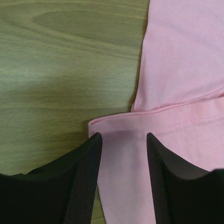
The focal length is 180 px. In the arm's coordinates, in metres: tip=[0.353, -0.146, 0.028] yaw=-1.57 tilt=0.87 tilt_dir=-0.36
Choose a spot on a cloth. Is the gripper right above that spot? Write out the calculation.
Cloth: pixel (167, 126)
Spot straight below the gripper: (117, 131)
Gap right in the picture: about 0.051 m
Gap up in the picture: about 0.001 m
Picture right, in the arm's axes = (cos(yaw), sin(yaw)) = (cos(-1.57), sin(-1.57)) = (0.001, -1.000)
Picture up, in the arm's axes = (-sin(yaw), cos(yaw)) = (1.000, 0.001)
Move = gap right * picture right + gap up * picture up = 0.051 * (0.001, -1.000) + 0.001 * (1.000, 0.001) = (0.001, -0.051) m
Goal = tip + move = (0.353, -0.146) + (0.001, -0.051) = (0.354, -0.197) m
Distance to move = sqrt(0.001^2 + (-0.051)^2) = 0.051 m
Lined up (within 0.02 m)? 0.051 >= 0.02, so no
